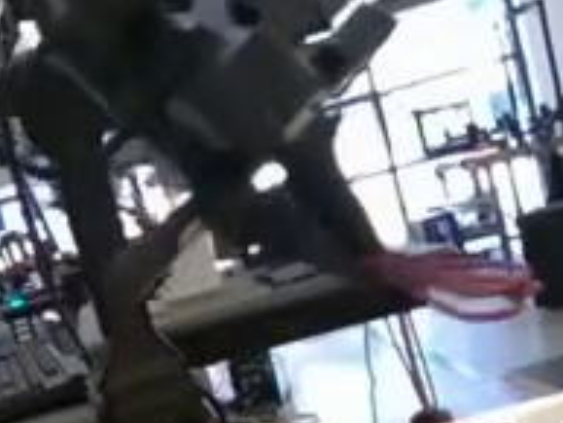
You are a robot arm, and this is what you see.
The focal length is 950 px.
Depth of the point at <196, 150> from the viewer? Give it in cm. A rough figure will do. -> 45cm
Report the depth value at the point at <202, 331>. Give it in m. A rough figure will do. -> 1.10m
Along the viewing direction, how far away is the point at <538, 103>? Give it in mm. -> 5260mm
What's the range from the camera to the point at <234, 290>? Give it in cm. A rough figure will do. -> 121cm
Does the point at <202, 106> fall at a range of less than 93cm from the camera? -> yes
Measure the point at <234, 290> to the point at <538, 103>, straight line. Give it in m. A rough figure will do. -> 4.30m
